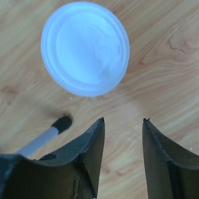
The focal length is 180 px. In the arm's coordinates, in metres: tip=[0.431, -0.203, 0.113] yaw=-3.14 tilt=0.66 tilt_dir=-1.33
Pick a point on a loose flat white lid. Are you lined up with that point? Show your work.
Loose flat white lid: at (85, 47)
Going straight down, the gripper lands at: (135, 96)
Gap right in the picture ≈ -0.051 m
Gap up in the picture ≈ 0.060 m
Picture right, in the arm's axes = (cos(yaw), sin(yaw)) = (cos(-3.14), sin(-3.14)) = (-1.000, -0.002)
Picture up, in the arm's axes = (-sin(yaw), cos(yaw)) = (0.002, -1.000)
Move = gap right * picture right + gap up * picture up = -0.051 * (-1.000, -0.002) + 0.060 * (0.002, -1.000) = (0.051, -0.060) m
Target = tip + move = (0.431, -0.203) + (0.051, -0.060) = (0.482, -0.263) m
Length of the move = sqrt(0.051^2 + (-0.060)^2) = 0.079 m
Lined up (within 0.02 m)? 0.079 >= 0.02, so no
